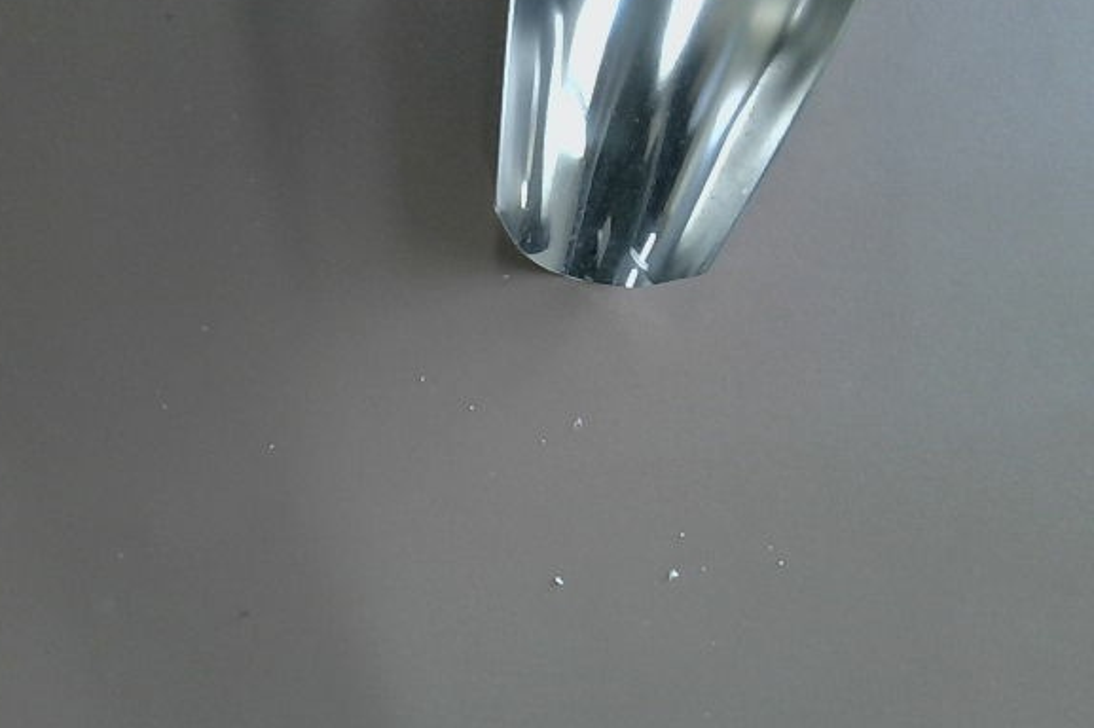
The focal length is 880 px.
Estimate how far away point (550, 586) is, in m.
0.301
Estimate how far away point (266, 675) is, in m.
0.298
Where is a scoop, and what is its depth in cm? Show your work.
Position in the image: (677, 82)
Edge pixels: (503, 84), (802, 102)
Apparent span = sqrt((802 - 503)**2 + (102 - 84)**2) = 300 px
True span ~ 8.8 cm
Depth = focal length * true span / apparent span = 880 * 8.8 / 300 = 25.8 cm
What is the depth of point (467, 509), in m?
0.295
